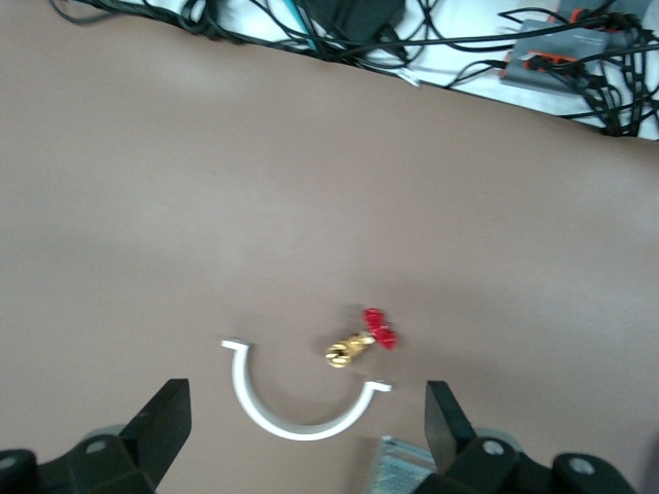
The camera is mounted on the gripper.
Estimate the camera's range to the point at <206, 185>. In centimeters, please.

~49.4 centimeters.

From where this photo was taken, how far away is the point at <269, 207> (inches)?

~19.2 inches.

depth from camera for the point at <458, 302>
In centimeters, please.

~46.9 centimeters.

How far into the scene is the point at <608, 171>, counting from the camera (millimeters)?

~460 millimeters.

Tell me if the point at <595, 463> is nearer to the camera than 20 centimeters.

Yes.

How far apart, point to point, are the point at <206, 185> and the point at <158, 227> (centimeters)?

~8.1 centimeters.

